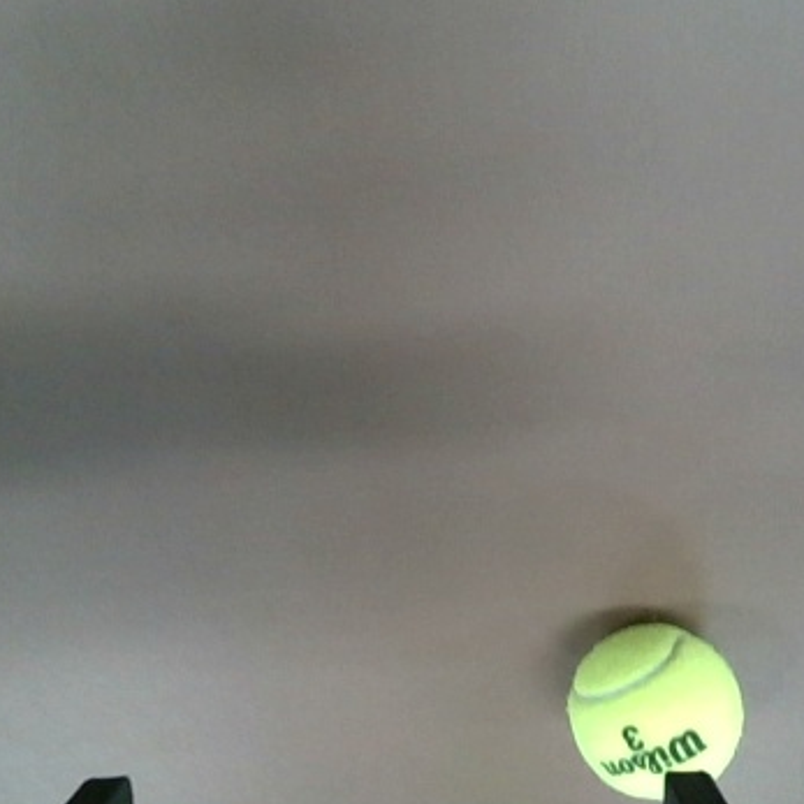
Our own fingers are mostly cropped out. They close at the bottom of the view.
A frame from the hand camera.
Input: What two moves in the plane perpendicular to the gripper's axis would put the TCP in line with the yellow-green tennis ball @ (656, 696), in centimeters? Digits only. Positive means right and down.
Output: 8.5, 4.5
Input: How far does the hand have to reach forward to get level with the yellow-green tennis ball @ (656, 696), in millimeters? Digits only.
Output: 161
